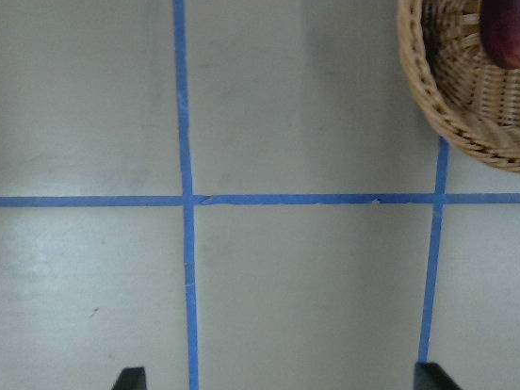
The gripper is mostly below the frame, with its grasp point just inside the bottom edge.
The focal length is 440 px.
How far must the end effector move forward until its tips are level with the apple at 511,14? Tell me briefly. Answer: The apple at 511,14: 0.188 m.
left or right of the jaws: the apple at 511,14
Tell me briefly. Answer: Right, that's it.
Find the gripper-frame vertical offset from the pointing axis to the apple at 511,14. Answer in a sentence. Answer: It's 0.190 m up.
